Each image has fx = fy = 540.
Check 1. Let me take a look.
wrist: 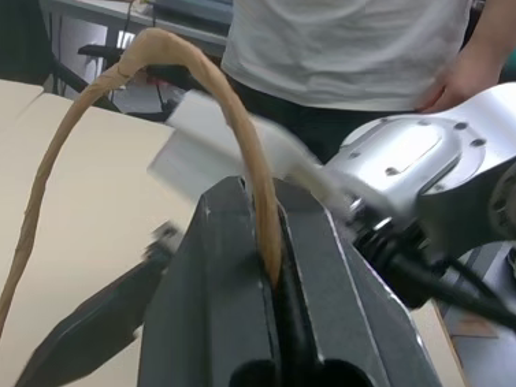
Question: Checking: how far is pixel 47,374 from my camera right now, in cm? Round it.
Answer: 18

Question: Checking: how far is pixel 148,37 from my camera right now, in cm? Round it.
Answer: 9

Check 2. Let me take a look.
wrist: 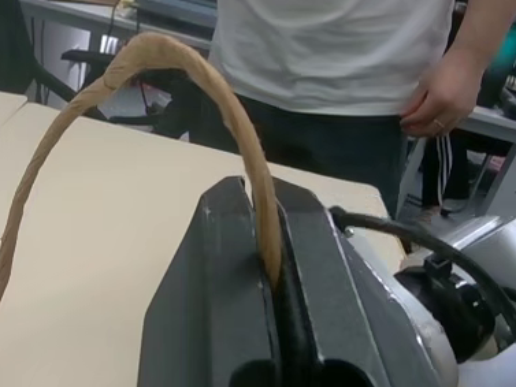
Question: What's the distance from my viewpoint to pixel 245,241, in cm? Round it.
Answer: 7

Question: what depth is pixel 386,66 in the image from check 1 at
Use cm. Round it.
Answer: 87

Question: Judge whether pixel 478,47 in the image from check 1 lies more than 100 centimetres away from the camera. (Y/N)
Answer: N

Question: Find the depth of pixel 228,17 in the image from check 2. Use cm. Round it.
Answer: 87

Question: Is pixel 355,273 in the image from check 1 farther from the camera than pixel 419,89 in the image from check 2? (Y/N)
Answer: N

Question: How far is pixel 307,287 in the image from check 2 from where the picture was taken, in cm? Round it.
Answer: 7

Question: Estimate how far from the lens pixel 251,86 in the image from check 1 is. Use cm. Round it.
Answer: 93

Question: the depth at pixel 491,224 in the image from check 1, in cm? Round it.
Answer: 25

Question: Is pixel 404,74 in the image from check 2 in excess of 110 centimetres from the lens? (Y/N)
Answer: N

